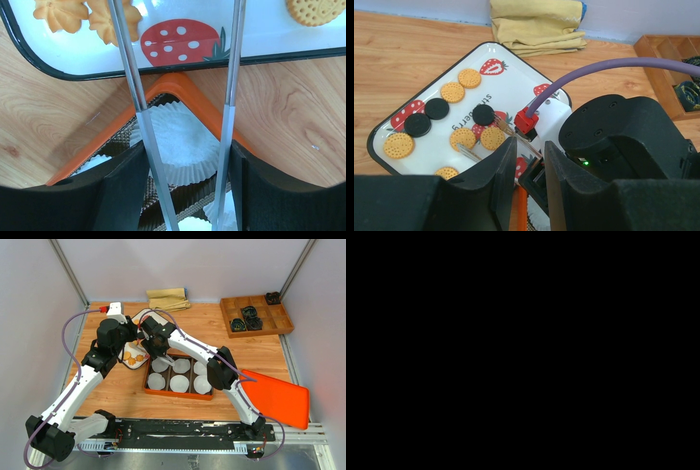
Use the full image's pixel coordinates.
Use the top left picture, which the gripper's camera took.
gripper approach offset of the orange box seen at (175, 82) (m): 0.03
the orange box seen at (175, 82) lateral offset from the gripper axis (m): 0.01 left
